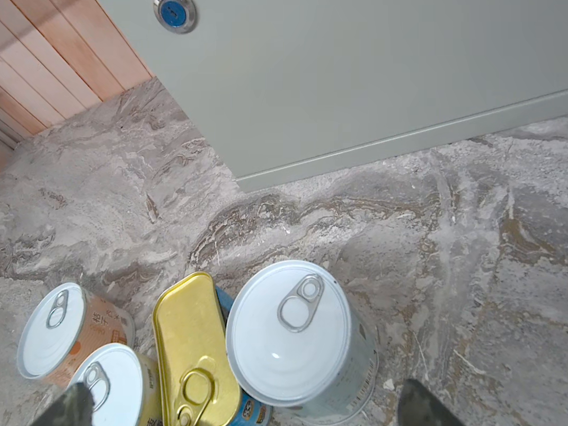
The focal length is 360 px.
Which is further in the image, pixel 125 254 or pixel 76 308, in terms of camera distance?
pixel 125 254

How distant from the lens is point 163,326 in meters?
0.253

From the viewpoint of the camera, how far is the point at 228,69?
0.241 metres

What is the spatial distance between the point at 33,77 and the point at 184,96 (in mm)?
604

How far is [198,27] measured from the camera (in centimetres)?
21.7

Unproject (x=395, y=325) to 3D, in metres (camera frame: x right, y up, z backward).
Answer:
(0.069, -0.066, -0.240)

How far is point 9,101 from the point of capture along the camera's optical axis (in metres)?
0.697

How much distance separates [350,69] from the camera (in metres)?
0.240

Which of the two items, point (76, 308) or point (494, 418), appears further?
point (76, 308)

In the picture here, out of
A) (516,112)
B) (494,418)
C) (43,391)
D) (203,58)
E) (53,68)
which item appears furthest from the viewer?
(53,68)

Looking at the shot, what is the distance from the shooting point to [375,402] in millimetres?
223

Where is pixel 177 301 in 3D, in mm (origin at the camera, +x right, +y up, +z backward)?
(-81, -61, -258)

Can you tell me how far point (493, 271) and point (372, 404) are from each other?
0.105 m

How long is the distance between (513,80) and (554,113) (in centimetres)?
4.4

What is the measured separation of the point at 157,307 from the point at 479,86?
26.8 cm

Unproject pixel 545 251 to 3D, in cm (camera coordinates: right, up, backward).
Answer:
(15.1, -2.1, -23.0)

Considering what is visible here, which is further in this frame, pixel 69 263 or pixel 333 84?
pixel 69 263

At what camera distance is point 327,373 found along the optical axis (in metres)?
0.180

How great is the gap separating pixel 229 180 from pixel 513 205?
0.802 ft

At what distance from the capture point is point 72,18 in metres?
0.556

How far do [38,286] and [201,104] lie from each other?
1.122ft

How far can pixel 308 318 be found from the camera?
0.653 ft

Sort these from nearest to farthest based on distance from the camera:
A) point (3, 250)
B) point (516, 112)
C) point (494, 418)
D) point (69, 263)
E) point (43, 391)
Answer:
point (494, 418)
point (516, 112)
point (43, 391)
point (69, 263)
point (3, 250)
